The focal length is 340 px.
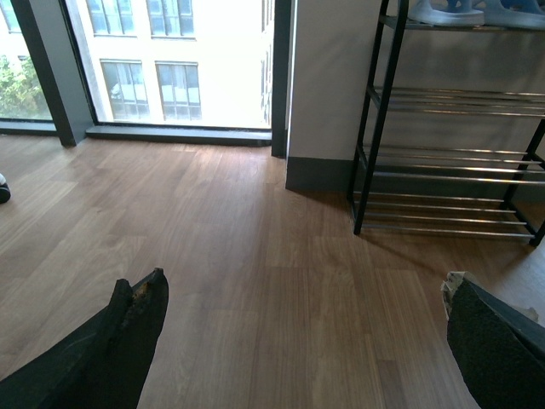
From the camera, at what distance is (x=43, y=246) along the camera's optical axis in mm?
866

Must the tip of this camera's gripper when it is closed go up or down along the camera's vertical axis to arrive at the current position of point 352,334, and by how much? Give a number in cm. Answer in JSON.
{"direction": "down", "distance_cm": 22.3}

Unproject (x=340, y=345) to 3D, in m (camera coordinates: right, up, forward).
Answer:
(0.130, -0.259, 0.645)

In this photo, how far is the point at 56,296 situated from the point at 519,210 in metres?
1.283

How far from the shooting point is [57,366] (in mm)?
62

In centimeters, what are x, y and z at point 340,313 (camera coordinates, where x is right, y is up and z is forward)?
(14.1, -21.5, 70.4)

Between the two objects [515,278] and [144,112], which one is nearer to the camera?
[515,278]

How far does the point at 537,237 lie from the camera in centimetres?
89.9

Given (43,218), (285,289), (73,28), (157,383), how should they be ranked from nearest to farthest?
(157,383), (285,289), (43,218), (73,28)

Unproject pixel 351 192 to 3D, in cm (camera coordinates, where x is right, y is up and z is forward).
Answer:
(25.2, 5.5, 108.4)

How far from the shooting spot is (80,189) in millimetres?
1113

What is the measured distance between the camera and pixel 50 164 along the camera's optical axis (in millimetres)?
1258

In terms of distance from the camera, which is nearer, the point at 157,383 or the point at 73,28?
the point at 157,383

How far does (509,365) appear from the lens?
74mm

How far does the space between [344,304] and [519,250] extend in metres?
0.531

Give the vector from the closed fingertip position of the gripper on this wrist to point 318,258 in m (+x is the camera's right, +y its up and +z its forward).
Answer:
(0.106, -0.100, 0.738)

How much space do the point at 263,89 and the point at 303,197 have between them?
0.582 meters

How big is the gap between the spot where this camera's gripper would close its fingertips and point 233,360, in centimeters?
58.2

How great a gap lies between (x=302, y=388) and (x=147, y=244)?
52.3cm

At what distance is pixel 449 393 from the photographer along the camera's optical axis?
573 millimetres

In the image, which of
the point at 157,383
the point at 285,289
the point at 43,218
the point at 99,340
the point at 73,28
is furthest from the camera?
the point at 73,28

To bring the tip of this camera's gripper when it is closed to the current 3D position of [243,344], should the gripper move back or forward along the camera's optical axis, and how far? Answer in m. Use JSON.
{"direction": "forward", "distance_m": 0.544}

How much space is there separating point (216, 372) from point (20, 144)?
1.367m

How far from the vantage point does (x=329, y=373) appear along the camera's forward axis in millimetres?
600

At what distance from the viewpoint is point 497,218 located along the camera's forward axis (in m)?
1.017

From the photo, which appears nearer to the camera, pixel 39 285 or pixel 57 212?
pixel 39 285

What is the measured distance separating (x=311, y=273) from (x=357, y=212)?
0.235m
